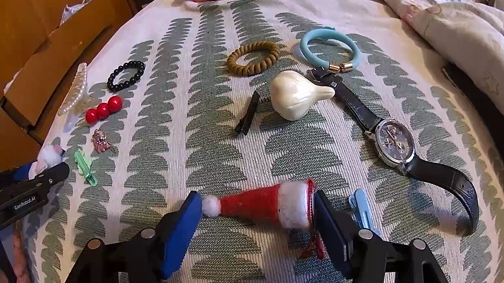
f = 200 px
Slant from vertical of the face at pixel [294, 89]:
57°
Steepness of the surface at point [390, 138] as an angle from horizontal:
6°
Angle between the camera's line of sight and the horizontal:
57°
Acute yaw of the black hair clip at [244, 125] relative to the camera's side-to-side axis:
65°
